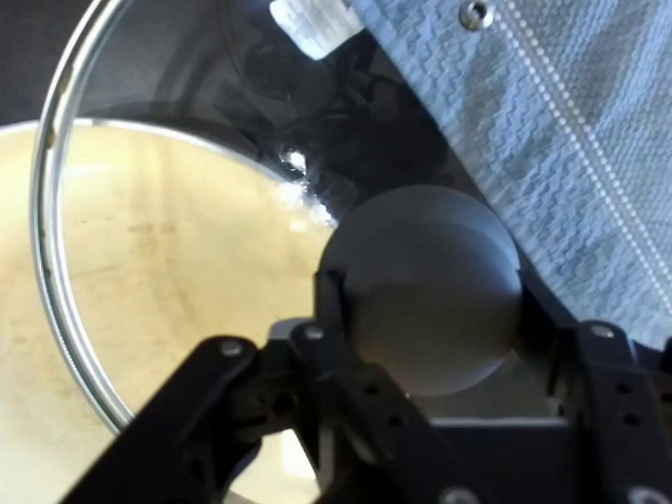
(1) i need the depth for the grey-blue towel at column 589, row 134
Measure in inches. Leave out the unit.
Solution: 11.6
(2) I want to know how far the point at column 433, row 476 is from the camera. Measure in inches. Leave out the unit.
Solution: 2.9
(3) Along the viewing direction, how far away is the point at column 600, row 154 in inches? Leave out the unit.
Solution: 11.7
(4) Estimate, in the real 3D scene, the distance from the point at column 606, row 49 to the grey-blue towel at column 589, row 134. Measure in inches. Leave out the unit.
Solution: 1.7
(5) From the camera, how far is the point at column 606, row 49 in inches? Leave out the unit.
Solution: 11.1
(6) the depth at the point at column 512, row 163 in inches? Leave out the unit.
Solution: 11.5
